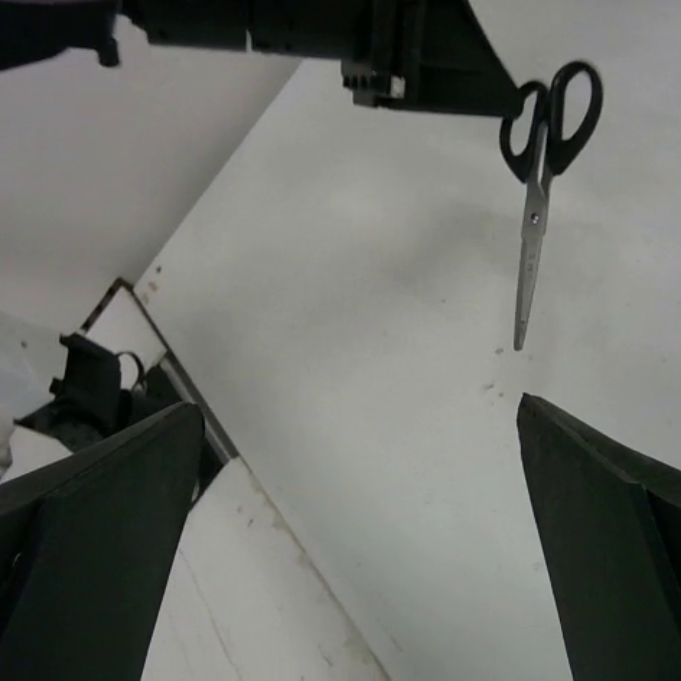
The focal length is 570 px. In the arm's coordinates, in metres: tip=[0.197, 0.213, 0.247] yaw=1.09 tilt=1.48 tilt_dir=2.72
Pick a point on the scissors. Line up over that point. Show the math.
Scissors: pixel (547, 155)
Going straight down, the gripper lands at: (603, 564)
Gap right in the image ≈ 0.044 m, after correcting for the viewing angle (in raw pixels, the point is left of the landing spot)
Gap up in the image ≈ 0.189 m
Image right, in the arm's axes = (cos(yaw), sin(yaw)) = (cos(1.09), sin(1.09)) = (0.462, 0.887)
Image up, in the arm's axes = (-sin(yaw), cos(yaw)) = (-0.887, 0.462)
Move = gap right × image right + gap up × image up = 0.044 × (0.462, 0.887) + 0.189 × (-0.887, 0.462) = (-0.147, 0.126) m
New position = tip + move = (0.197, 0.213) + (-0.147, 0.126) = (0.050, 0.339) m
Distance to move = √((-0.147)² + 0.126²) = 0.194 m
Lined up to begin with (within 0.02 m)? 0.194 ≥ 0.02, so no
